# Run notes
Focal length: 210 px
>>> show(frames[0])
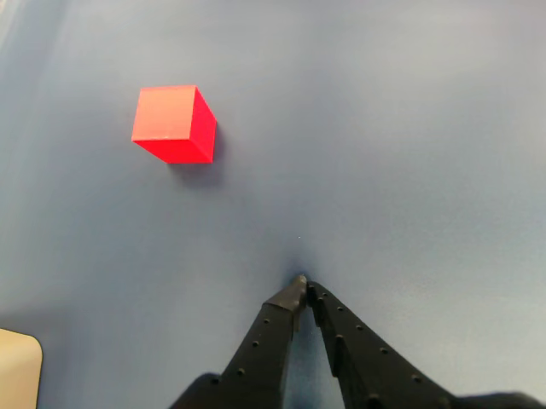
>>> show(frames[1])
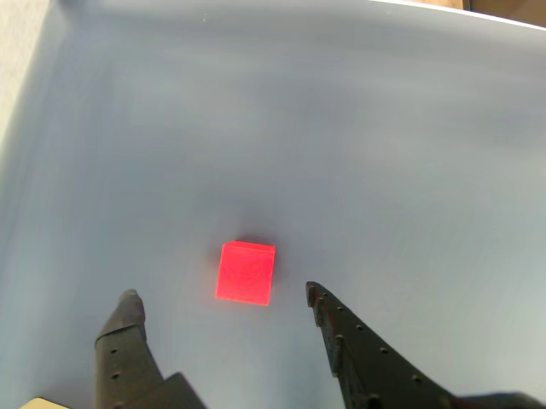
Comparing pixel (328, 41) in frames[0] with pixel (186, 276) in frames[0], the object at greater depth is pixel (328, 41) in frames[0].
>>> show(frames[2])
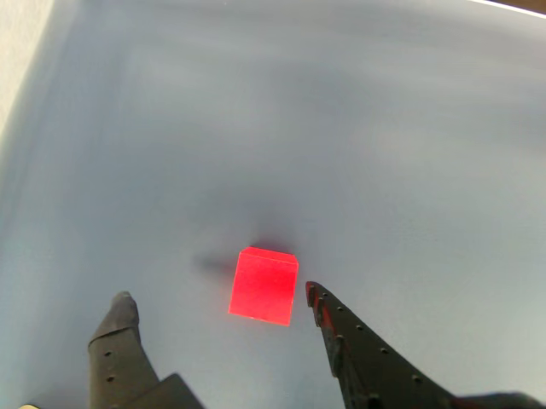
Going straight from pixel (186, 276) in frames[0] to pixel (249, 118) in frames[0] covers 13.1 centimetres.
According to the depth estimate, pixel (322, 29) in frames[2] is 16.0 centimetres from the camera.
